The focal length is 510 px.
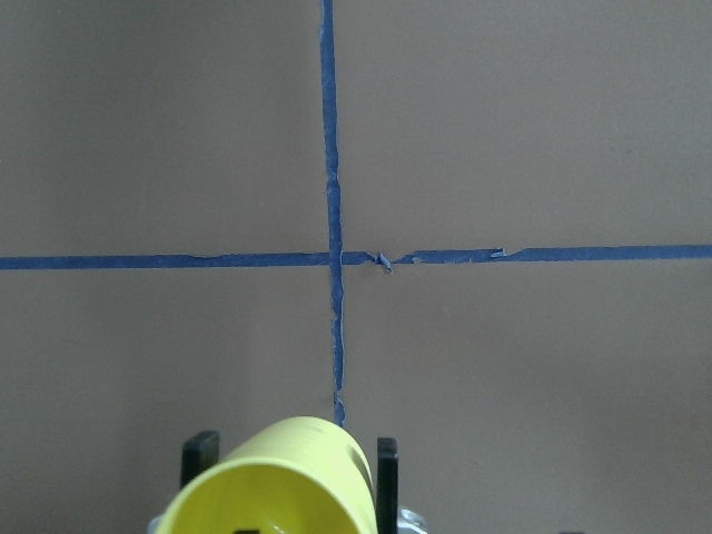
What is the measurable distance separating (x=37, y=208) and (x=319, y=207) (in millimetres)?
217

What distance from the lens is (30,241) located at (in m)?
0.397

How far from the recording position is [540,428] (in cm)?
40.2

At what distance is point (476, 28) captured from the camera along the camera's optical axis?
0.362 metres

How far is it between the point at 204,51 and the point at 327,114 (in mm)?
100

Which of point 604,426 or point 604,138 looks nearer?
point 604,138

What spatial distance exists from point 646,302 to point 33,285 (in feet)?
1.543

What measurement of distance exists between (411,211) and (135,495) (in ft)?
1.059

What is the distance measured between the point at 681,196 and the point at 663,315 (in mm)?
89

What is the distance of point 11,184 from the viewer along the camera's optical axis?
39.2 centimetres

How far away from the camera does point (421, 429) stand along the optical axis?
0.406 m

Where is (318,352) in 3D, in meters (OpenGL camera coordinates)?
(-0.030, -0.068, -0.400)

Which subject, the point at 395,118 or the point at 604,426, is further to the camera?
the point at 604,426

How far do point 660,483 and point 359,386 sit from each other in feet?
0.817

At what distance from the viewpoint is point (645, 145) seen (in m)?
0.369

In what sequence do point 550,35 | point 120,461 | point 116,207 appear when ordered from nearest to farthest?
point 550,35, point 116,207, point 120,461

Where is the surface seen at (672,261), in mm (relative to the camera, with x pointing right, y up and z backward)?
(233, 2, -379)

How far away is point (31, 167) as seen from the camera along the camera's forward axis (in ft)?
1.277

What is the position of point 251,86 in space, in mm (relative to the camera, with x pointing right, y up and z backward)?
(-77, 130, -374)

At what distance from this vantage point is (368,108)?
0.373m

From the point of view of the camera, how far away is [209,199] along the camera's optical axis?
38.7cm

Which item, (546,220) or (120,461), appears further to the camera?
(120,461)

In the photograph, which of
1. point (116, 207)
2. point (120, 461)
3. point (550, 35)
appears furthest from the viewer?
point (120, 461)
